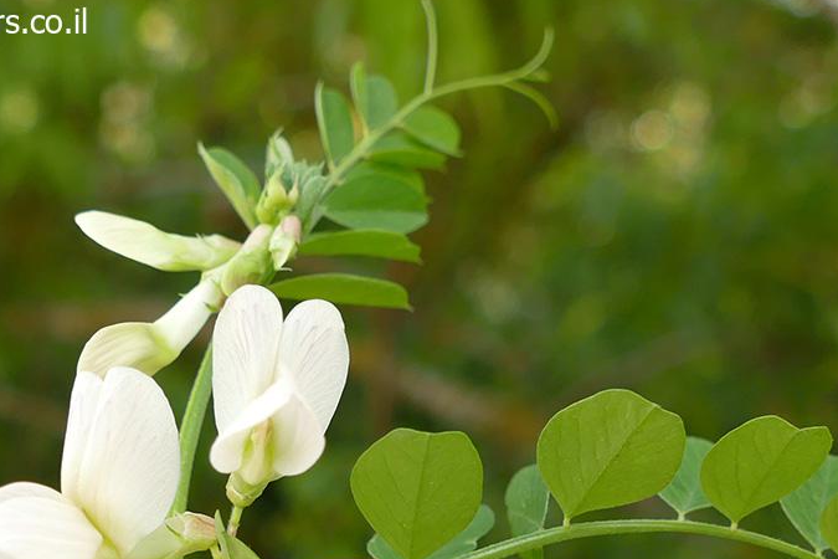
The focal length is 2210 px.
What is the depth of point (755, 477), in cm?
21.6
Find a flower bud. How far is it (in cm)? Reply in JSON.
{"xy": [152, 334], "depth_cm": 20.5}
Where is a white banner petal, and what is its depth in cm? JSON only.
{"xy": [127, 460], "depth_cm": 18.2}
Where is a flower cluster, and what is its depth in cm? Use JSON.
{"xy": [145, 534], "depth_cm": 18.4}
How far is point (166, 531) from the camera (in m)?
0.185
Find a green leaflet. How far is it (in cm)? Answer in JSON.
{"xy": [610, 452], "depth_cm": 20.5}
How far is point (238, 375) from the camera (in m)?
0.184
